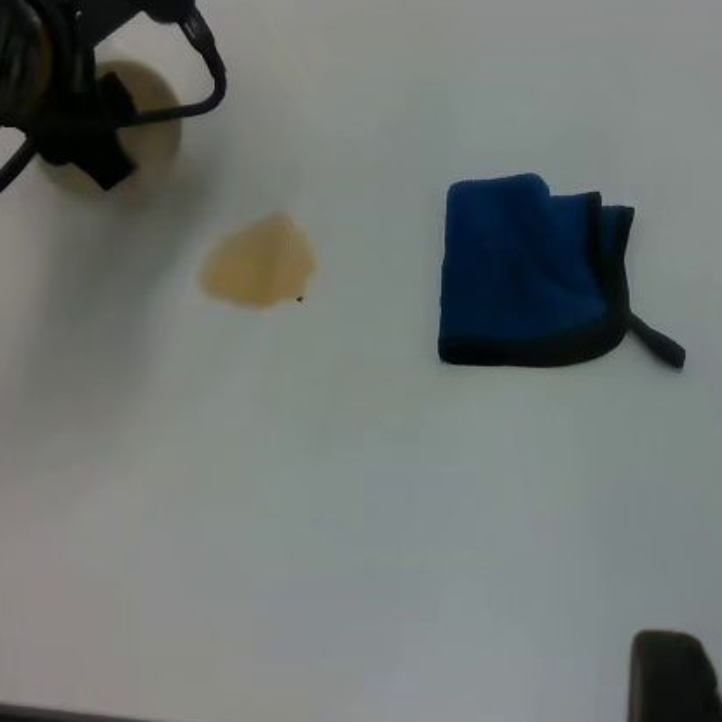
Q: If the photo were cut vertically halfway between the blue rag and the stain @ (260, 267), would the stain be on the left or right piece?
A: Left
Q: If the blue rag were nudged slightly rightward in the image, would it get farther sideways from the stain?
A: Yes
